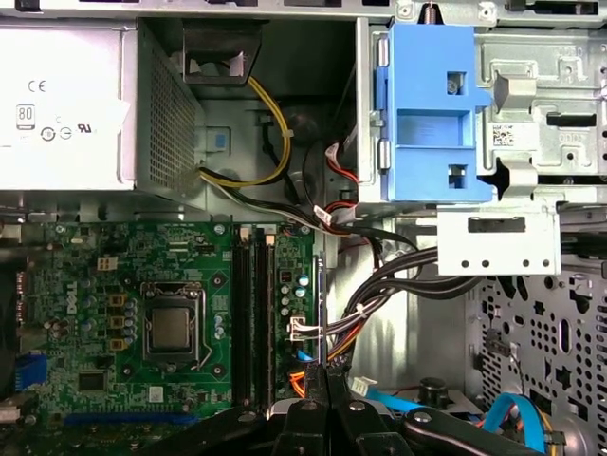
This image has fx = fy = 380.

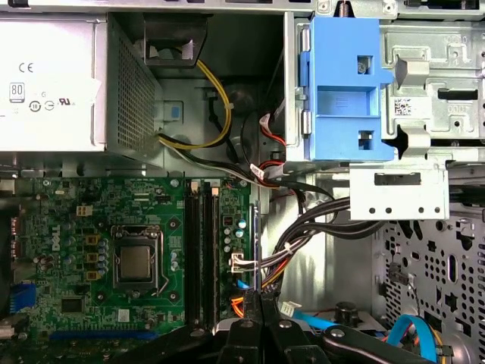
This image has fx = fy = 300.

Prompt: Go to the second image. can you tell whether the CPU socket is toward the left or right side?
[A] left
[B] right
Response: A

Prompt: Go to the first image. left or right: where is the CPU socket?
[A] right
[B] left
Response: B

